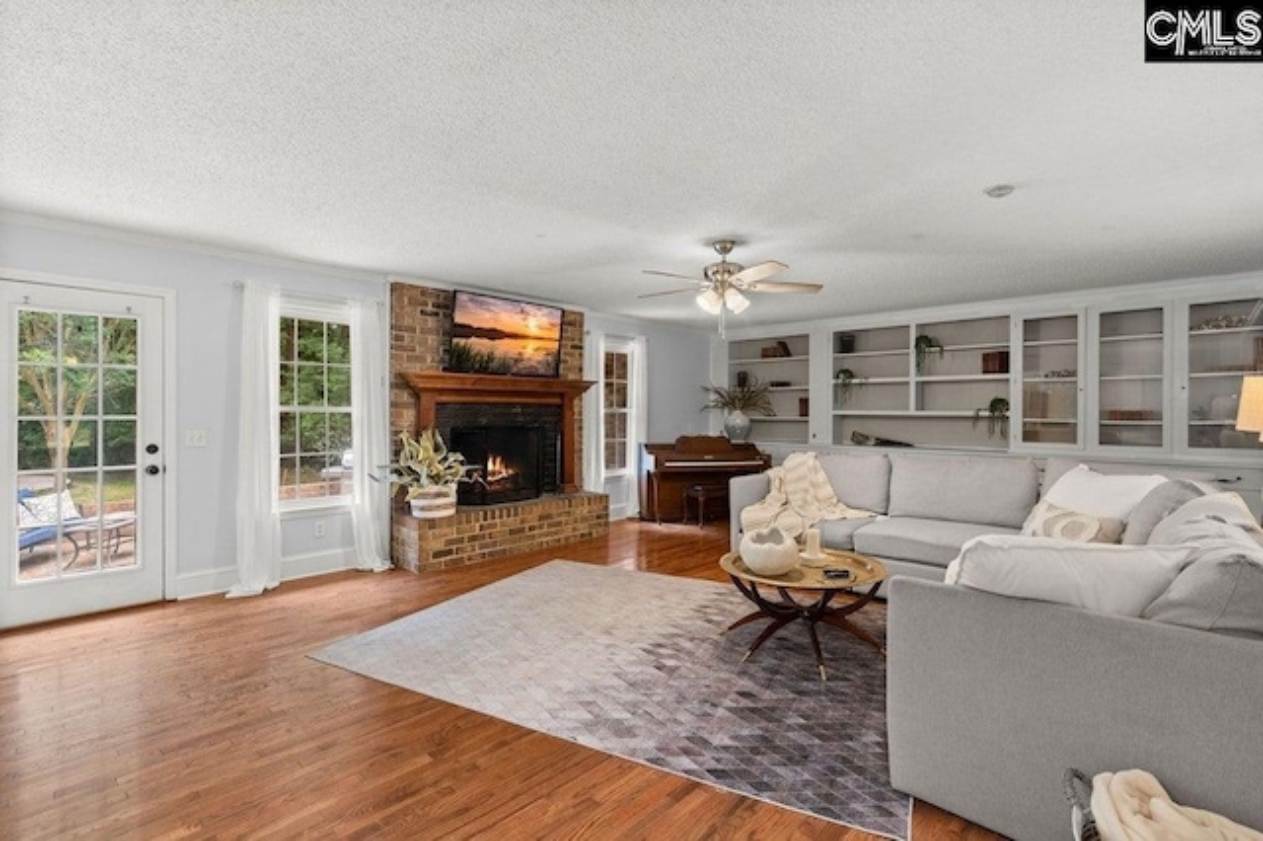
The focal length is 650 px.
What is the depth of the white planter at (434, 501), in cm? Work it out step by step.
Edges: (409, 505), (457, 500)
Physical size: about 37.6 cm
Apparent size = sqrt((457 - 409)^2 + (505 - 500)^2) = 48 px
Distance from the camera = focal length * physical size / apparent size = 650 * 37.6 / 48 = 509.2 cm
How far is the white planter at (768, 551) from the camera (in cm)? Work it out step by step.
Edges: (737, 551), (799, 551)
Physical size: about 29.1 cm
Apparent size = 799 - 737 = 62 px
Distance from the camera = focal length * physical size / apparent size = 650 * 29.1 / 62 = 305.1 cm
